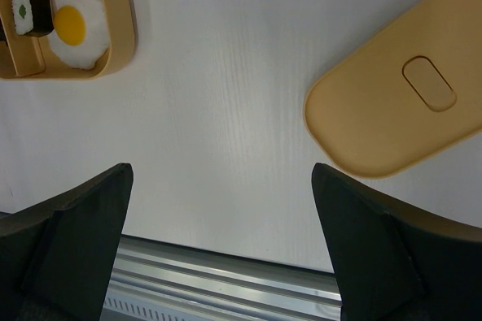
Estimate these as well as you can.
### Reading the photo right to left like a line of Arabic text, do you come to the fried egg at (79, 38) before or after the photo's centre?
after

### If the gripper shifted slightly left, as seen from its camera, would its distance to the fried egg at (79, 38) become smaller or larger?
smaller

